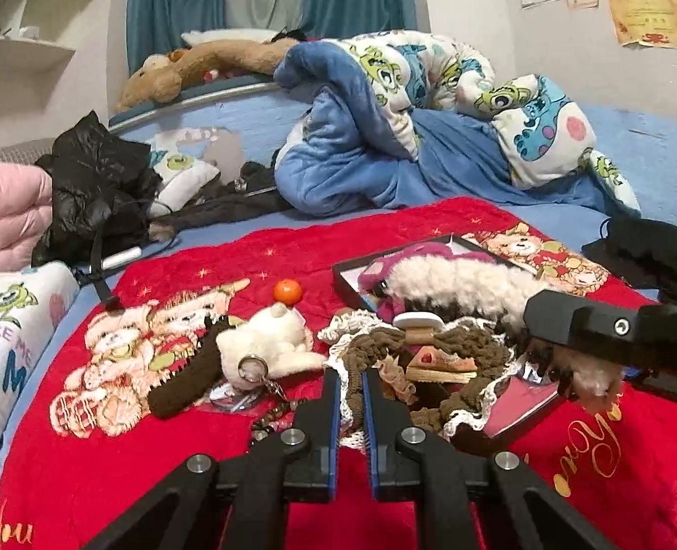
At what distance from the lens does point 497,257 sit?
38.9 centimetres

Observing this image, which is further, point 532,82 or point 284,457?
point 532,82

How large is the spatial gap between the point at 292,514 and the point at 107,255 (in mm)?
843

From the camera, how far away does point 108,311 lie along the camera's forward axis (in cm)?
42.3

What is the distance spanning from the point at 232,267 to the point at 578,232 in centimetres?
77.0

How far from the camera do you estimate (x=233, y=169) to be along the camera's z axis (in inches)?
46.32

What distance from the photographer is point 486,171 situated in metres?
0.819

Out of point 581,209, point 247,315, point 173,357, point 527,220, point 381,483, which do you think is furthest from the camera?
point 581,209

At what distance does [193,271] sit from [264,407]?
0.385 meters

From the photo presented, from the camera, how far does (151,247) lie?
0.775 meters

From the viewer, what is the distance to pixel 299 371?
26.7 cm

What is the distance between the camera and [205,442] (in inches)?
8.23

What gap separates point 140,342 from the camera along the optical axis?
34.6 cm

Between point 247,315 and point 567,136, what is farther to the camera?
point 567,136

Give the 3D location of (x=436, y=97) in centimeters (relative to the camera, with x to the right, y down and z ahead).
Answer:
(37.6, -70.4, 101.4)

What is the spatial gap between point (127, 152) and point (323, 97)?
0.770 m

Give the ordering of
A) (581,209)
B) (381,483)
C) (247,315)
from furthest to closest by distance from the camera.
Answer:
(581,209) > (247,315) > (381,483)

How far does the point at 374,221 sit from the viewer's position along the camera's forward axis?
67.1 centimetres

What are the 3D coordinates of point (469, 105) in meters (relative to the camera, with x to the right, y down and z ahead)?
(0.457, -0.611, 0.893)

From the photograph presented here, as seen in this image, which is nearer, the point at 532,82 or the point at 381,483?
the point at 381,483

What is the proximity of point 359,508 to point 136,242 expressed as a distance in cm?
90.2

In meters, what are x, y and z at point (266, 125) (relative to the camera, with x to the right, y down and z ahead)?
(-0.294, -0.615, 1.122)

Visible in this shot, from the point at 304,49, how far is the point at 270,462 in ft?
3.029
